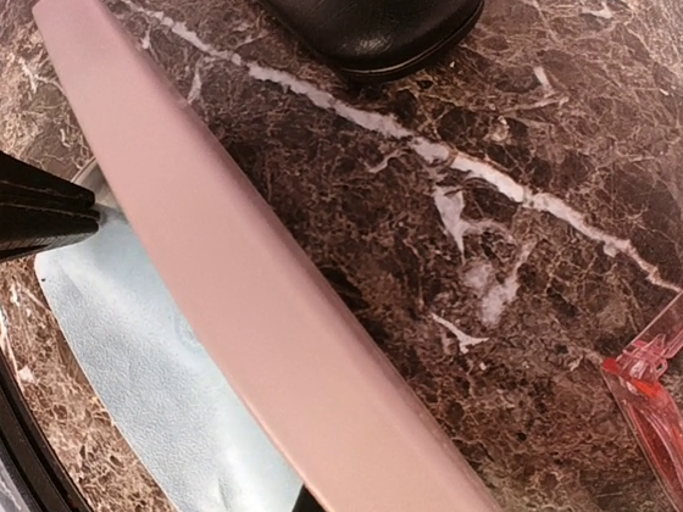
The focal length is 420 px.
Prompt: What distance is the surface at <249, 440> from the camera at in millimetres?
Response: About 116 mm

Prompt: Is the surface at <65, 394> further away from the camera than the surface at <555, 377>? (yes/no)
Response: Yes

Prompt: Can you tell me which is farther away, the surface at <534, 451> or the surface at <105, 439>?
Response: The surface at <105, 439>

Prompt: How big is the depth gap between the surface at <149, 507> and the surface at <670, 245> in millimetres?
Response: About 37 mm

